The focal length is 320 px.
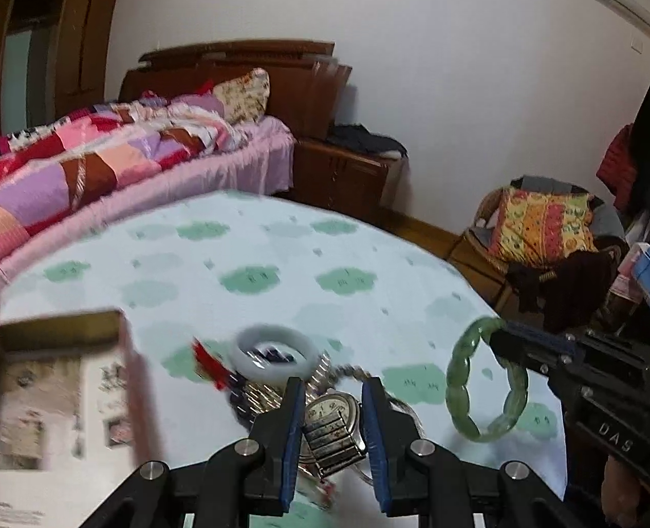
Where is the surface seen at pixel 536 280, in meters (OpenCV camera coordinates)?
(0.654, 0.031, 0.823)

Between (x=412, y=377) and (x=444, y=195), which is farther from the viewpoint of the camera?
(x=444, y=195)

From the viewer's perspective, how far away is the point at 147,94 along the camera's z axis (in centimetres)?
186.8

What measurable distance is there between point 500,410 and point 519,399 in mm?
102

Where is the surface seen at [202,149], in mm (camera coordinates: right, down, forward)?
(-503, -487, 1184)

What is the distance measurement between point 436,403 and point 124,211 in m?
0.94

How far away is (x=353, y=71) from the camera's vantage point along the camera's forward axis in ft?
5.45

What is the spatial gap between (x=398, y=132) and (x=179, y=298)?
5.775ft

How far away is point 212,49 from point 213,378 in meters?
2.33

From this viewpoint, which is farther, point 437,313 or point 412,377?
point 437,313

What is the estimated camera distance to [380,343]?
0.28m

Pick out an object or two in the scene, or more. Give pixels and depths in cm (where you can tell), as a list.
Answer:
- metal-band watch [334,427]
- cloud-print cloth [277,239]: 40.3 cm
- open pink tin [45,414]

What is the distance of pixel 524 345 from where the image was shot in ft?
0.47

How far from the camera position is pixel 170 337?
24.9 centimetres

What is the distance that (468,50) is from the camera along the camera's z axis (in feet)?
4.45

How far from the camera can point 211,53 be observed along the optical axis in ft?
5.83

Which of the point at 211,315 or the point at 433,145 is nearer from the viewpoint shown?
the point at 211,315

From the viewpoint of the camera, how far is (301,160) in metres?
1.64
